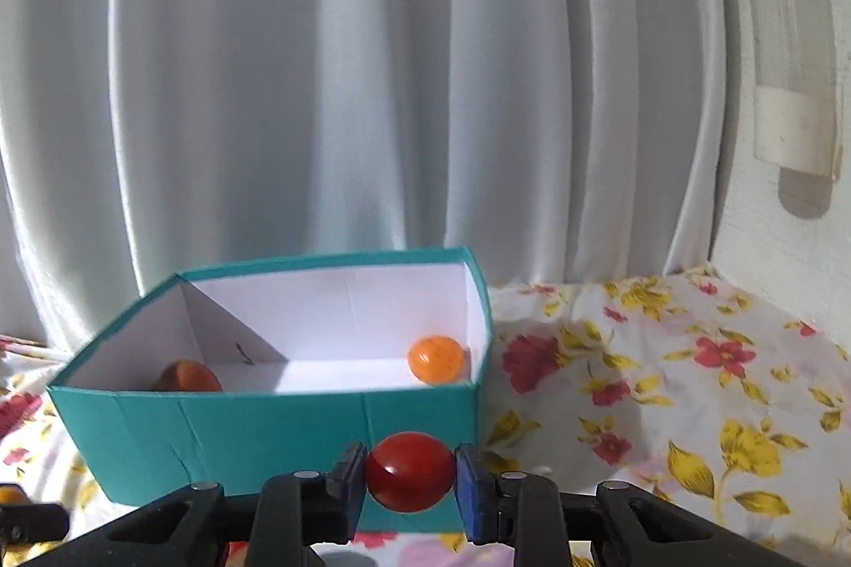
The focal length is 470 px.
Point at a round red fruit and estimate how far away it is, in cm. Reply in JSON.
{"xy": [409, 472], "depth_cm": 12.2}
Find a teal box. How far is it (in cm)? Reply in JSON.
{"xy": [252, 428], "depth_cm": 23.5}
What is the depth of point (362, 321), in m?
0.432
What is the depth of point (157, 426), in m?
0.243
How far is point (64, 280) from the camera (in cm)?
43.4
